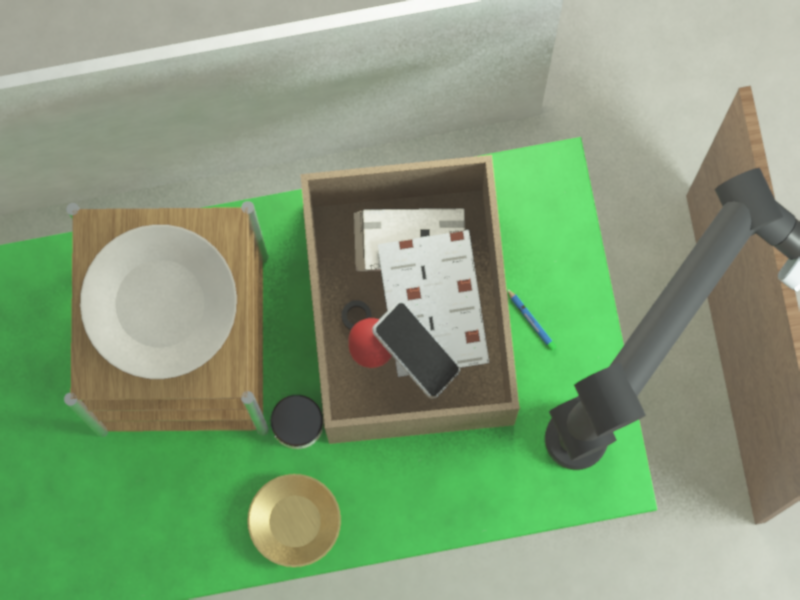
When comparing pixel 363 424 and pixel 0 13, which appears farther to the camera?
pixel 0 13

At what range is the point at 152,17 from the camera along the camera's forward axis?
209.28 inches

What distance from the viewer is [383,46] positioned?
14.917 ft

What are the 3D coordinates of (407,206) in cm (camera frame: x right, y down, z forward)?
(1.2, -15.3, 447.0)

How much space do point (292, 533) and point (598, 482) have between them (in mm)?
499

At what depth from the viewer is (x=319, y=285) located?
14.352 feet

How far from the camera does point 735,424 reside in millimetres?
5160

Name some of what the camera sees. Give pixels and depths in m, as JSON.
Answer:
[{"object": "marker", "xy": [532, 321], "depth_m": 4.429}]

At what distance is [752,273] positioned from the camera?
4.614 meters

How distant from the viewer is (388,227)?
169.09 inches

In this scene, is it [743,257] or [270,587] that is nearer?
[743,257]

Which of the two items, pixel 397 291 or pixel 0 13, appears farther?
pixel 0 13

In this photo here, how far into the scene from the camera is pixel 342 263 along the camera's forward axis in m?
4.455

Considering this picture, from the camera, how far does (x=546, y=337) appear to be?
4.425 meters

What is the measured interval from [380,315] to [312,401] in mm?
184

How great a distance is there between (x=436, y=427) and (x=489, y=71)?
80.7 cm

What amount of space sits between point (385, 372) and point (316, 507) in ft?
0.805

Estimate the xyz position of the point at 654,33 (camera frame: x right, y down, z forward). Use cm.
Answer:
(49.4, -51.8, 530.5)
